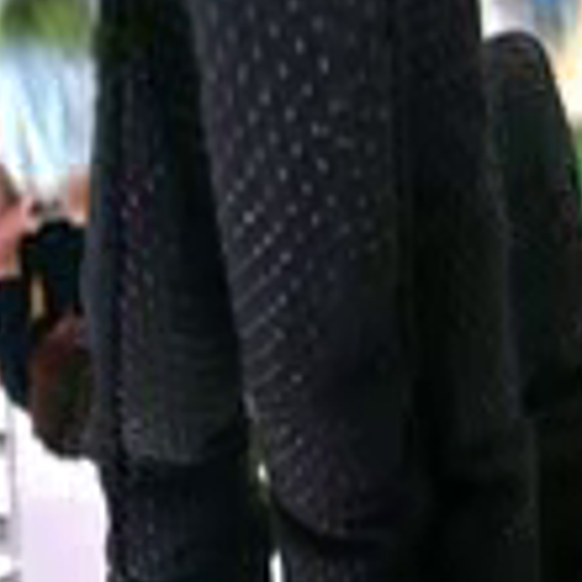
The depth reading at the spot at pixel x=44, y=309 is 2.46 meters.
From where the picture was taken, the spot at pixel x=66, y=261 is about 2.41 meters away.
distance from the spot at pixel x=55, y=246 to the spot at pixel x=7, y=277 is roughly 0.19 meters
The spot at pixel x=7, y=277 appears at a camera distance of 2.48 meters.
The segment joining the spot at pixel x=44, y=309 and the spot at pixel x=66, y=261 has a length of 0.15 meters.
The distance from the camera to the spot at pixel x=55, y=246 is 2.44 meters.
